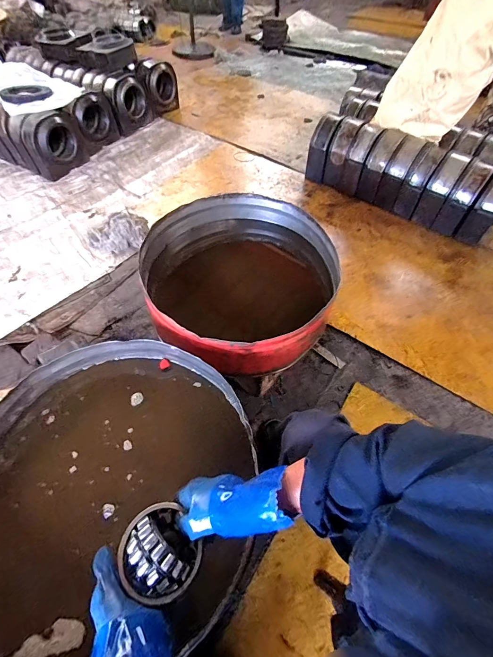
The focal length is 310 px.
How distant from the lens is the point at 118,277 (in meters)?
1.250

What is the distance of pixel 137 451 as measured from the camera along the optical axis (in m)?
0.653

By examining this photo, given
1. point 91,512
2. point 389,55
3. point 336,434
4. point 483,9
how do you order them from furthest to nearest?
point 389,55, point 483,9, point 91,512, point 336,434

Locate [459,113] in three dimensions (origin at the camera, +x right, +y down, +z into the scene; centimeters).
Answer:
(81.8, -82.7, 116.9)

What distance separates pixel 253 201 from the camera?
0.991m

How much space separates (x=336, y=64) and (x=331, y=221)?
1.655 metres

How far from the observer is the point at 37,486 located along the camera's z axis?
604 millimetres

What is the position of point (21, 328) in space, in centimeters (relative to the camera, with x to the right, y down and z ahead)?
(-78.9, -0.3, 111.3)

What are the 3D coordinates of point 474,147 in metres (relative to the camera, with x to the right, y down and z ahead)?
(0.910, -0.725, 1.217)

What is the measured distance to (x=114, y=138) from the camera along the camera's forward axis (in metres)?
1.842

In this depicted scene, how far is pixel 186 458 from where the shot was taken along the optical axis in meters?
0.662

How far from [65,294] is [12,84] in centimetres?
132.6

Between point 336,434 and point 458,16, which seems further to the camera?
point 458,16

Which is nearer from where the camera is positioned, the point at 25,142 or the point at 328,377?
the point at 328,377

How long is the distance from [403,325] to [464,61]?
979mm

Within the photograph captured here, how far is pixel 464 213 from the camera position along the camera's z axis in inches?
46.85

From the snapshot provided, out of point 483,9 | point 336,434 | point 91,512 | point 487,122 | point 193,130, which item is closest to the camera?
point 336,434

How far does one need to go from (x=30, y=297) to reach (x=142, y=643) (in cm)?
118.8

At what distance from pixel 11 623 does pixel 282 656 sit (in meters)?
0.566

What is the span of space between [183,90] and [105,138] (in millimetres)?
895

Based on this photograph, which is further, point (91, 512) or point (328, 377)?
point (328, 377)

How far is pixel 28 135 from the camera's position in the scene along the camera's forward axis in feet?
4.946

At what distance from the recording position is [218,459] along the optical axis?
26.23 inches
